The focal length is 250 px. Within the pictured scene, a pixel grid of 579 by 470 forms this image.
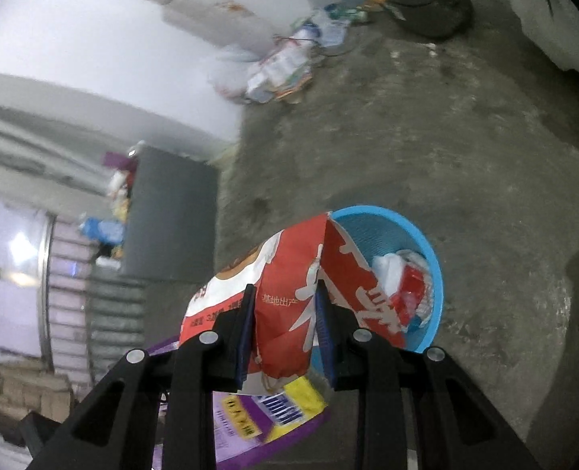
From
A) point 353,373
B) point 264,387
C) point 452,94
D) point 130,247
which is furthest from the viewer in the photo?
point 130,247

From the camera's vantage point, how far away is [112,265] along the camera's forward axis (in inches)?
31.26

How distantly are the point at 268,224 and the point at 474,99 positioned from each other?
2.291 feet

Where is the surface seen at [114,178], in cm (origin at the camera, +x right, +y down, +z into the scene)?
(-73.6, -23.4, 83.2)

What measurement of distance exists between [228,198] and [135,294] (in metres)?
1.64

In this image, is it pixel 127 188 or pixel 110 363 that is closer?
pixel 127 188

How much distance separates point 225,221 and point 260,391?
949 millimetres

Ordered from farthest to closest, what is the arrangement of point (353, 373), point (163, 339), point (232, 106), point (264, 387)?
point (163, 339) > point (232, 106) > point (264, 387) > point (353, 373)

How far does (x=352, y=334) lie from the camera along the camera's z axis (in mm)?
78

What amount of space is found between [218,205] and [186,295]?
536 millimetres

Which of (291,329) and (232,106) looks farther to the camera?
(232,106)

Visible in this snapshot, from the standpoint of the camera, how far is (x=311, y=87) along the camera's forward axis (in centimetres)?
76.1

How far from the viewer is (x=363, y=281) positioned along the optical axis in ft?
0.49

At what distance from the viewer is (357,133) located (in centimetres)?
59.8

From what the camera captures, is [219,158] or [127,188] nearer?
[127,188]

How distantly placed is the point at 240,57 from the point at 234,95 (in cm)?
19.3

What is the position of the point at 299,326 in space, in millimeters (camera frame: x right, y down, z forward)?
(5, 42, 107)

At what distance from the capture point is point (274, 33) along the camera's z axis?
85.2 cm

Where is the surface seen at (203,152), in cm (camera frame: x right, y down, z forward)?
(-42.2, -40.6, 112.3)

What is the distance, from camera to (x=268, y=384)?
102 mm

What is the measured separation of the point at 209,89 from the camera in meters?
0.98

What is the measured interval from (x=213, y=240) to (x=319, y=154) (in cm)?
60.6

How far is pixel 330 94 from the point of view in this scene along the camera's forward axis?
690 mm
